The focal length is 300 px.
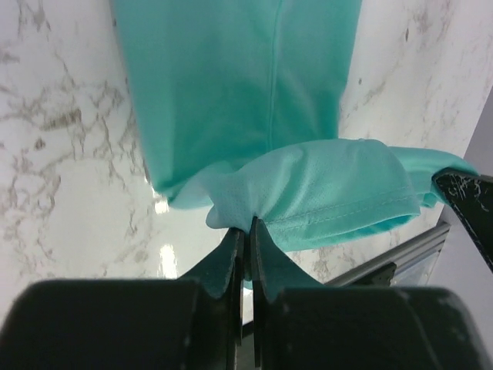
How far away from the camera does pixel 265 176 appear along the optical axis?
0.148 metres

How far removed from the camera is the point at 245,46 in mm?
239

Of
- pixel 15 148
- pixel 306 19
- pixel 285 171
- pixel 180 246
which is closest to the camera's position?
pixel 285 171

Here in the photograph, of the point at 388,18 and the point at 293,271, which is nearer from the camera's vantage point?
the point at 293,271

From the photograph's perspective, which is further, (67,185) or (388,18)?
(388,18)

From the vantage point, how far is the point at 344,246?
466mm

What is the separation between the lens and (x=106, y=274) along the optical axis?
0.861 feet

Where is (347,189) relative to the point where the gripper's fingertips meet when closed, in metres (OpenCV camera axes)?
(0.055, -0.017, 0.016)

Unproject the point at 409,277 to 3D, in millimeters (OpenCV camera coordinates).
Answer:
(360, 208, 679)

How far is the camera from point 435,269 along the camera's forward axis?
74.8 centimetres

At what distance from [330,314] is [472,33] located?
1.721 feet

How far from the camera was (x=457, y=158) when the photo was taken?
203 millimetres

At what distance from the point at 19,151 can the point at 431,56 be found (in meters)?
0.445

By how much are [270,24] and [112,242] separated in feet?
0.727

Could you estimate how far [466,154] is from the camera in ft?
1.874

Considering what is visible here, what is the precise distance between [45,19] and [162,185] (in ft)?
0.434

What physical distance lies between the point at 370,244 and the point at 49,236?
0.464 m

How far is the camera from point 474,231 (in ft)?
0.641

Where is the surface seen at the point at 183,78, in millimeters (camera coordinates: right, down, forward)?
(-50, -80, 224)

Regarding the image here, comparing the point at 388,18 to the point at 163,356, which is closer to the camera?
the point at 163,356

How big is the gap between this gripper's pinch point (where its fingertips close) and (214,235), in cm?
16.9

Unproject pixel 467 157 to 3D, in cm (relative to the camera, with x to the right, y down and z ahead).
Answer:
(42.1, -5.7, 58.0)

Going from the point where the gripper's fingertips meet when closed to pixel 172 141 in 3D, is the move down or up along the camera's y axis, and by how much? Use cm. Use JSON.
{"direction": "up", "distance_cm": 5.4}

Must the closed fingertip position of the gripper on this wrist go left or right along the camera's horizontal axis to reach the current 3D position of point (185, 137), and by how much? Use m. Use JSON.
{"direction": "left", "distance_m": 0.051}

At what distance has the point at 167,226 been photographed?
0.902 feet

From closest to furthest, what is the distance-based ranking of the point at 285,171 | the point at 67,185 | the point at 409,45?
the point at 285,171 → the point at 67,185 → the point at 409,45

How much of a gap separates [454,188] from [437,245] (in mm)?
601
